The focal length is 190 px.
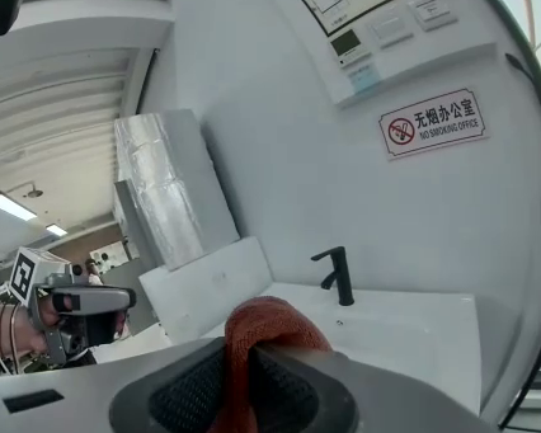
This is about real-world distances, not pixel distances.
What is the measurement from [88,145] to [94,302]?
2.748 m

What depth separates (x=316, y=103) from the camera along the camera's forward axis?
558 mm

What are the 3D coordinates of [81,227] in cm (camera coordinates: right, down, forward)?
(-435.3, 11.9, 319.5)

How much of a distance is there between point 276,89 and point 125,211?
98.9 centimetres

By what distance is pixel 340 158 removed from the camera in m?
0.563

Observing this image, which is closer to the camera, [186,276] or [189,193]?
[186,276]

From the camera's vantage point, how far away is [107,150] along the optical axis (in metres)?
2.034

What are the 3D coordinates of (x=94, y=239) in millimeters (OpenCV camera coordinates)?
(-4232, 430, 3464)

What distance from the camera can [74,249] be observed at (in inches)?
121.81

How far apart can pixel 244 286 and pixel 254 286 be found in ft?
0.171

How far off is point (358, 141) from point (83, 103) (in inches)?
87.69

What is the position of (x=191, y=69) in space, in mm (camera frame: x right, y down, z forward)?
(-395, -824, 880)

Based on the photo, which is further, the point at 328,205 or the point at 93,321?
the point at 328,205

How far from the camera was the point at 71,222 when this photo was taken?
2.951m

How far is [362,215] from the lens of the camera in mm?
557

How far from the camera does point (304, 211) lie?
68.8cm

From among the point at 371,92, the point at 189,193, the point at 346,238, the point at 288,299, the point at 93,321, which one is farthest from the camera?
the point at 189,193

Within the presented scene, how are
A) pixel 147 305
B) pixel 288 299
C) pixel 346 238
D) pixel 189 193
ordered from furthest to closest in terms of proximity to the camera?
pixel 147 305
pixel 189 193
pixel 288 299
pixel 346 238

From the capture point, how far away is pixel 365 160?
1.705 ft

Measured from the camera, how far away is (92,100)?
1.231 m

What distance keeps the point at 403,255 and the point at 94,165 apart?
347.6 centimetres

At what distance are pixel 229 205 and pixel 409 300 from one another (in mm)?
827

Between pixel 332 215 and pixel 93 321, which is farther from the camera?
pixel 332 215
